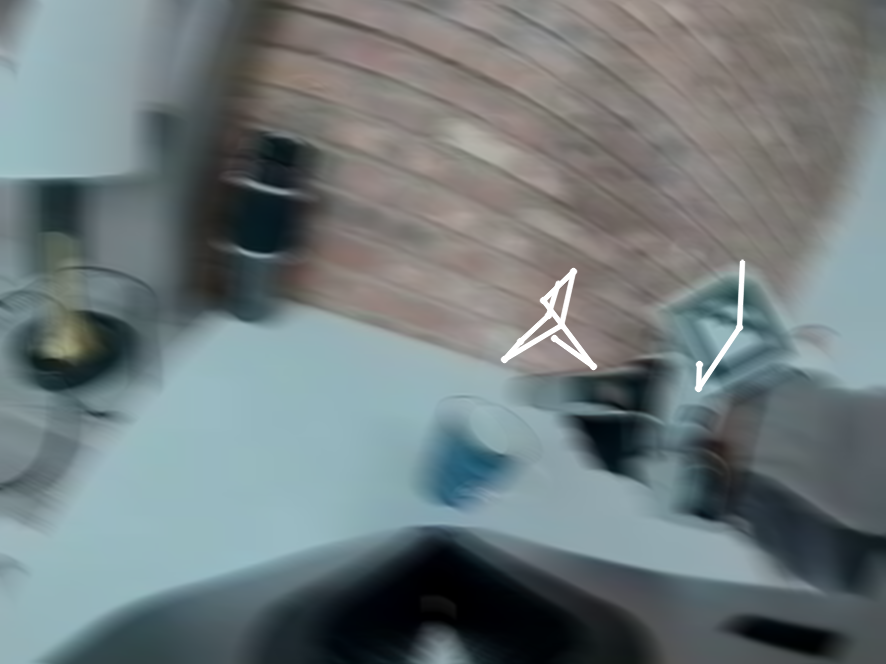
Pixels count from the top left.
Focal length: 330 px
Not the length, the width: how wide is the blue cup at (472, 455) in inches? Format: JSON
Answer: {"estimate_in": 2.5}
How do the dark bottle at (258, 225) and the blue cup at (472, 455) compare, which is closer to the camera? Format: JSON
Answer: {"estimate": "blue cup"}
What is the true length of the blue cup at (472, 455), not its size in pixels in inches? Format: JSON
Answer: {"estimate_in": 4.4}
